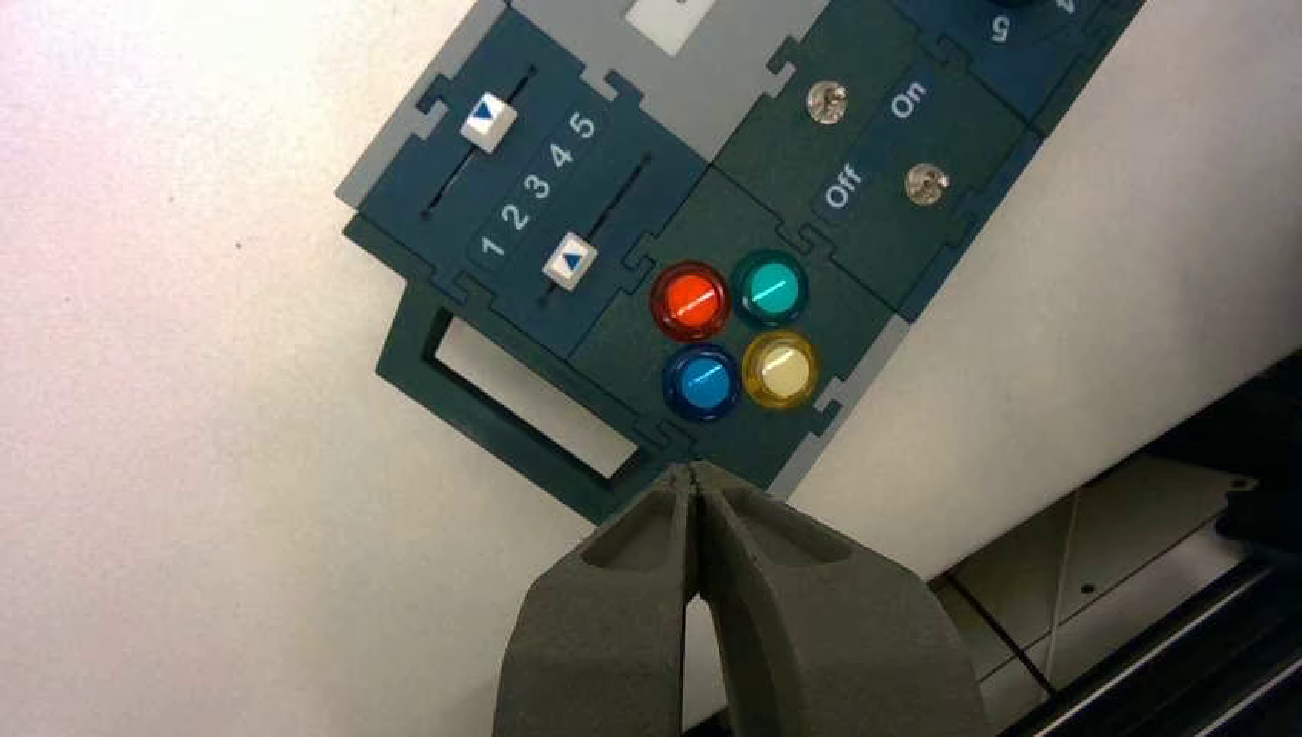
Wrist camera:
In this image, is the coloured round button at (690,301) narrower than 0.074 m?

Yes.

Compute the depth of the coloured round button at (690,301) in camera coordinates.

The camera is 26.3 cm from the coloured round button at (690,301).

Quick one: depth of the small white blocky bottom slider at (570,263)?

That's 26.0 cm.

